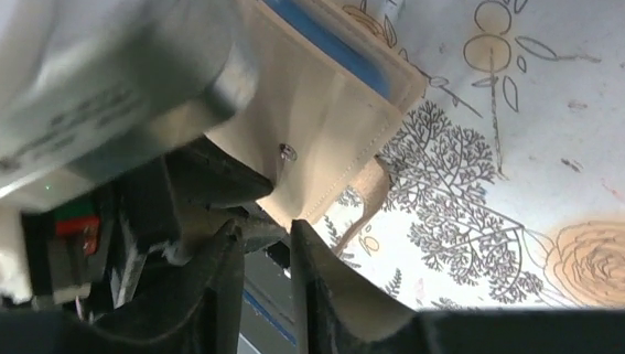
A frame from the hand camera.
Tell me how far into the scene the point at (200, 264) sits, measured from the camera. [inches]
4.1 in.
Tell me the distance from the camera to the point at (173, 313). [inches]
3.0 in.
distance camera the point at (618, 12)
[inches]
4.4 in.
How far does the point at (584, 96) lie from the point of view of this shot? [inches]
5.0 in.
From the camera, how far is the point at (441, 8)? [inches]
5.3 in.
how far away is the point at (426, 1) from the camera in this shot
[inches]
5.4 in.
Quick check: how far is the point at (618, 12) from the point at (441, 8)? [inches]
1.6 in.
